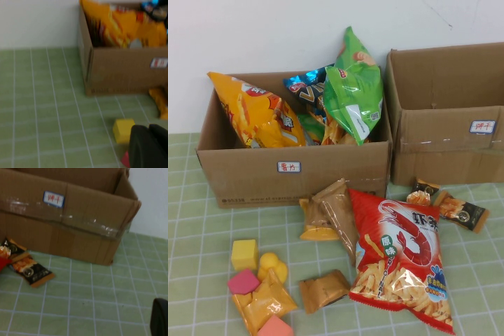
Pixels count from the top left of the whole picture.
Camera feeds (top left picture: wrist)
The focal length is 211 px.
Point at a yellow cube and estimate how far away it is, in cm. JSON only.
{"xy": [124, 130], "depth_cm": 41.1}
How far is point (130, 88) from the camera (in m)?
0.499
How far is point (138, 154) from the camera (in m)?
0.099
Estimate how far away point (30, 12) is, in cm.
58.1
